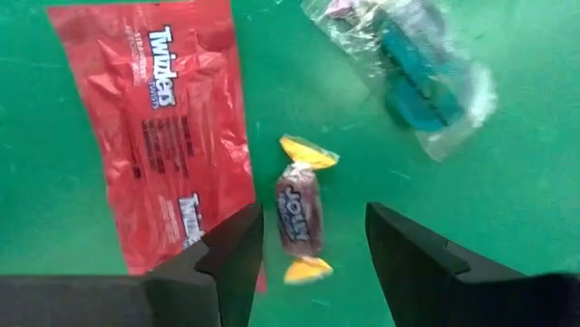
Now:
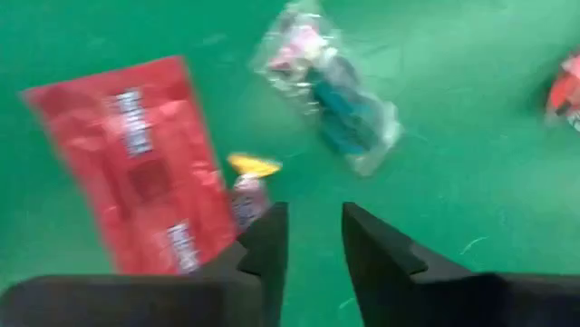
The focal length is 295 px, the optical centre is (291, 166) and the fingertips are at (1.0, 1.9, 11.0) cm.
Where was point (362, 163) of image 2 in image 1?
[437, 143]
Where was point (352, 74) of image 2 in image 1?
[437, 22]
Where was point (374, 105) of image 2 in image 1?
[462, 66]
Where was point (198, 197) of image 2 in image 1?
[222, 170]
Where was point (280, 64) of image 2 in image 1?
[342, 10]
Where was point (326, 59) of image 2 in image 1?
[402, 2]
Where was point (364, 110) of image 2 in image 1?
[447, 72]
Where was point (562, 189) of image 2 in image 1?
out of view
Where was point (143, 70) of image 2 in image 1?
[178, 7]
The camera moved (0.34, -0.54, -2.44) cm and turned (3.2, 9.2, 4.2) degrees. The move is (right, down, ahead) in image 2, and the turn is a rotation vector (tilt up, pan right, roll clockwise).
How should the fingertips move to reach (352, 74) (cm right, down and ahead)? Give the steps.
In image 1: (437, 22)
Lens distortion: small
Without the rotation = (437, 22) rotated by (-3.2, -9.2, -4.2) degrees = (370, 42)
Disparity in y = 42 − 74 = -32 px
Pixels from centre = 42 − 166 = -124 px
Depth = (focal length × move down − pixels from centre × move ahead) / disparity = (295 × (-0.54) − (-124) × (-2.44)) / (-32) = (-159.3 − 302.56) / (-32) = -461.86 / (-32) = 14.4 cm
Right of the camera = (x − centre x) × depth / focal length = (352 − 291) × 14.4 / 295 = 3.0 cm
Down from the camera = (y − centre y) × depth / focal length = (74 − 166) × 14.4 / 295 = -4.5 cm
From the fingertips = (right, down, depth) − fingertips = (3.0, -4.5, 14.4) − (1.0, 1.9, 11.0) = (2.0, -6.4, 3.4) cm
Would closing now pinch that exact spot? no
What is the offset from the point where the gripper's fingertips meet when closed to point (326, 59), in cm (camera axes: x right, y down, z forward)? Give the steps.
In image 1: (402, 2)
Lens distortion: small
Without the rotation = (402, 2) rotated by (-3.2, -9.2, -4.2) degrees = (338, 24)
Disparity in y = 24 − 59 = -35 px
Pixels from centre = 24 − 166 = -142 px
Depth = (focal length × move down − pixels from centre × move ahead) / disparity = (295 × (-0.54) − (-142) × (-2.44)) / (-35) = (-159.3 − 346.48) / (-35) = -505.78 / (-35) = 14.5 cm
Right of the camera = (x − centre x) × depth / focal length = (326 − 291) × 14.5 / 295 = 1.7 cm
Down from the camera = (y − centre y) × depth / focal length = (59 − 166) × 14.5 / 295 = -5.3 cm
From the fingertips = (right, down, depth) − fingertips = (1.7, -5.3, 14.5) − (1.0, 1.9, 11.0) = (0.7, -7.2, 3.5) cm
Would closing now pinch that exact spot? no
